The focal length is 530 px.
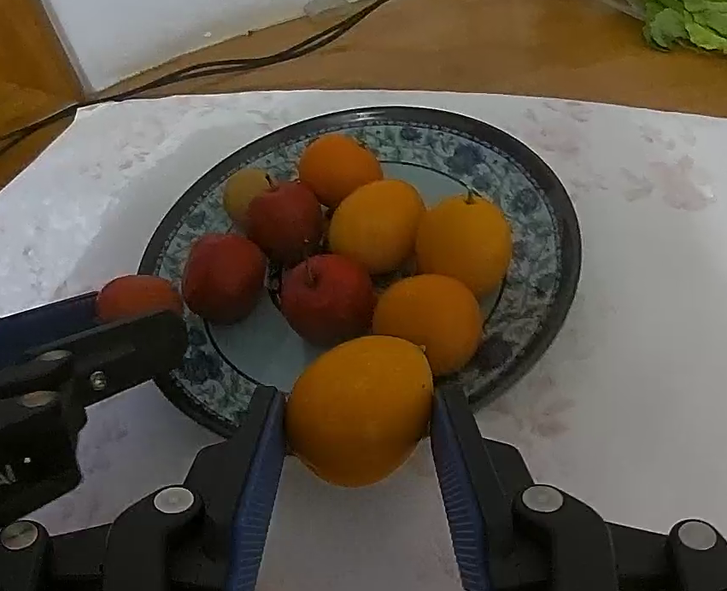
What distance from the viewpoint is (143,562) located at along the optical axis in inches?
2.51

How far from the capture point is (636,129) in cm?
23.6

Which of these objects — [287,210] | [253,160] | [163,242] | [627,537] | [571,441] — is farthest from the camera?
[253,160]

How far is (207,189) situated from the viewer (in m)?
0.239

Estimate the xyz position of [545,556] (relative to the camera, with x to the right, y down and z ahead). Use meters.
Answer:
(0.028, 0.040, 0.071)

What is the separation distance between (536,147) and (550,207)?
0.207ft

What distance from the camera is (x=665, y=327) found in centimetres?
16.6

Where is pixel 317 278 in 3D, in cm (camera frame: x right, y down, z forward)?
(-1.5, -0.5, 17.0)

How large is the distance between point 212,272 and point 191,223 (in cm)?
5.9

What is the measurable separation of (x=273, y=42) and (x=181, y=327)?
332mm

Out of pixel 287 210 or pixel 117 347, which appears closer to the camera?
pixel 117 347

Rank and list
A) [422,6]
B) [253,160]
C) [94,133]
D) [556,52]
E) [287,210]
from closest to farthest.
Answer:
[287,210], [253,160], [556,52], [94,133], [422,6]

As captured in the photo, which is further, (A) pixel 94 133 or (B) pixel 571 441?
(A) pixel 94 133

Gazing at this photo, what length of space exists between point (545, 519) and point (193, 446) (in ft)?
0.439

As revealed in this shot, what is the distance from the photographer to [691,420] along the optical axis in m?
0.143

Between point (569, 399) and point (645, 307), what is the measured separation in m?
0.048

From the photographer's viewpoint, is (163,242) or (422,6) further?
(422,6)

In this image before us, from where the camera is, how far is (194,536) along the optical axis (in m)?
0.075

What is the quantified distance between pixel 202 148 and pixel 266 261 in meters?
0.144

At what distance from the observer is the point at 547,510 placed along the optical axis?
7.6 cm

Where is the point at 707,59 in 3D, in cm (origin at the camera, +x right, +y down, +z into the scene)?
(23.5, -15.6, 27.7)

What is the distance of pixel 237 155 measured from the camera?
0.247 metres

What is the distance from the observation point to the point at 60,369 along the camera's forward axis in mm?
103
